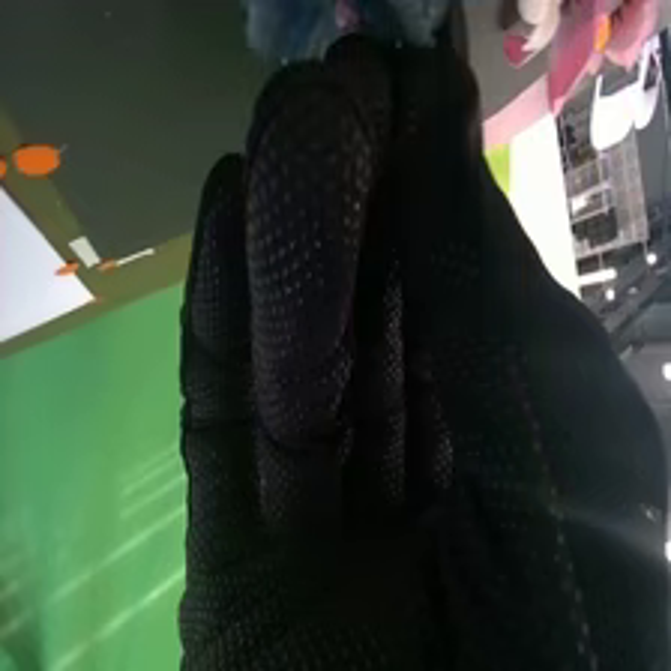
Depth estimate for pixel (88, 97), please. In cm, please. 11.8
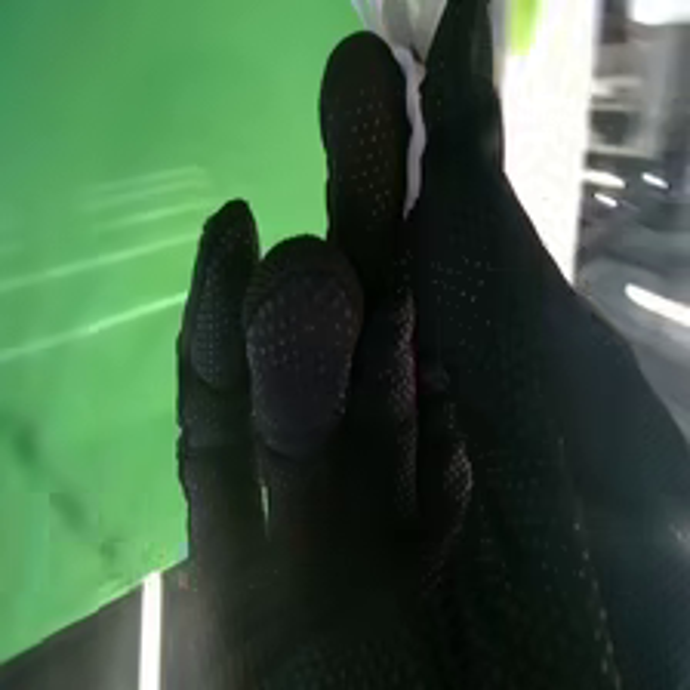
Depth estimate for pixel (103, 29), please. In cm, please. 89.2
